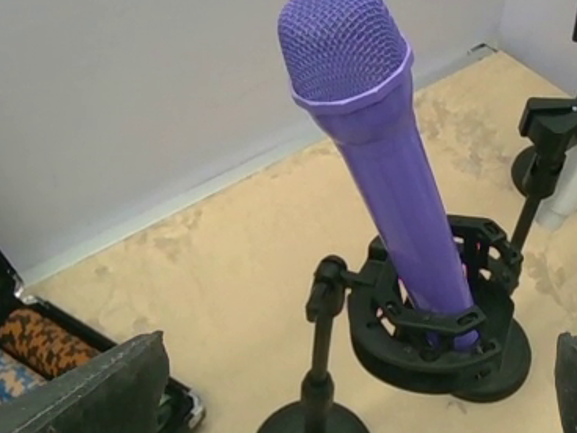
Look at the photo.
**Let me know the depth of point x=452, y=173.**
Approx. 82.4 centimeters

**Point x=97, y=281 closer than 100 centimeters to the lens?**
Yes

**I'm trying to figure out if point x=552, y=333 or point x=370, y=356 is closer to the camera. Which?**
Point x=370, y=356

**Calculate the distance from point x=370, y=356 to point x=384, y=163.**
Approx. 11.2 centimeters

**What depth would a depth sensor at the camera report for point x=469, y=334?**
Approx. 32.8 centimeters

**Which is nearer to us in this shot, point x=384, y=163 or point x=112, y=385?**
Point x=112, y=385

